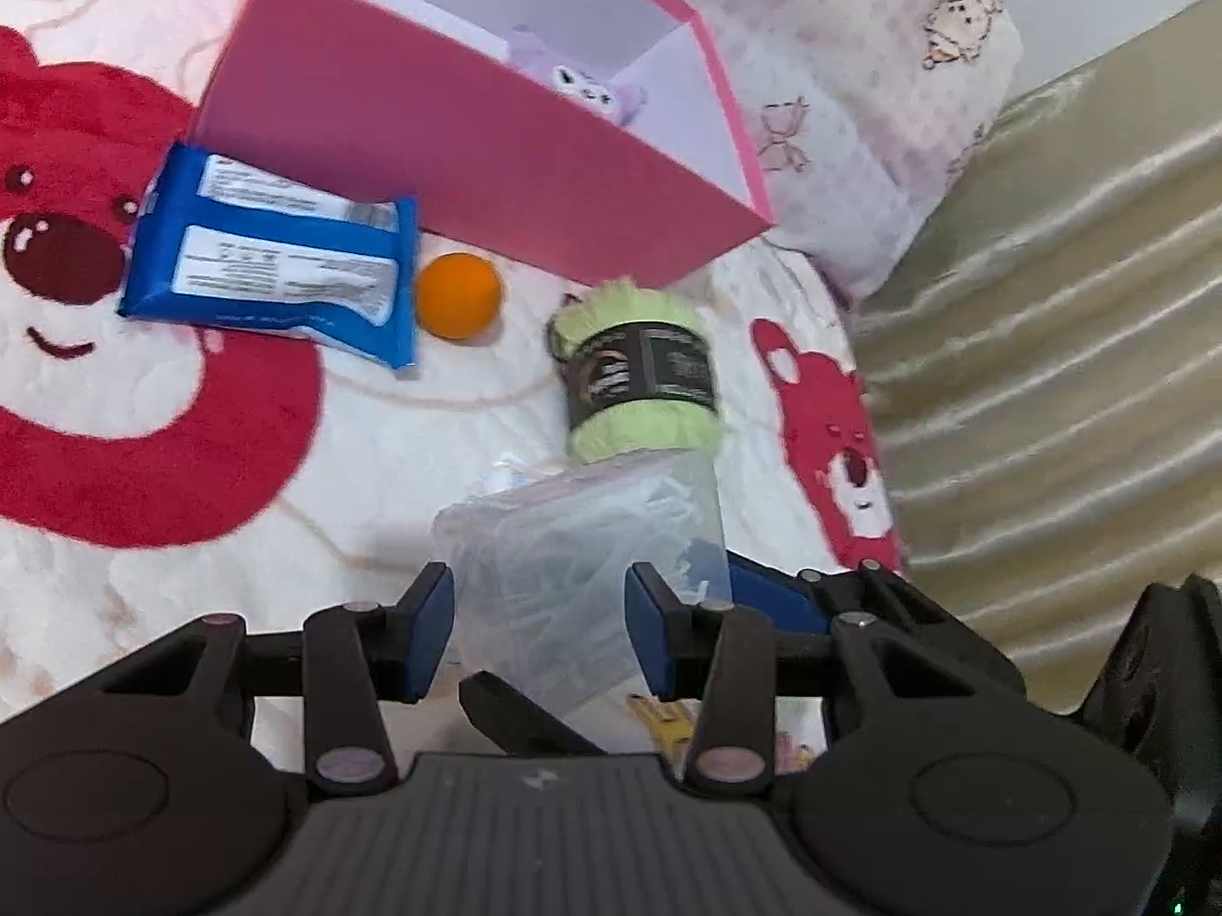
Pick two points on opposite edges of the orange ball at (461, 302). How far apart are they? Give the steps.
Physical span ~ 3.9 cm
Endpoints: (461, 252), (461, 343)
Span in pixels = 343 - 252 = 91 px
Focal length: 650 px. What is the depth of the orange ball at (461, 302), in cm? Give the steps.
Depth = focal length * physical span / span in pixels = 650 * 3.9 / 91 = 27.9 cm
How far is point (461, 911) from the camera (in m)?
0.043
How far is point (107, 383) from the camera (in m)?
0.181
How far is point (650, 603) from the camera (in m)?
0.119
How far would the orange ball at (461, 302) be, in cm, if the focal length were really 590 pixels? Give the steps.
Depth = focal length * physical span / span in pixels = 590 * 3.9 / 91 = 25.3 cm
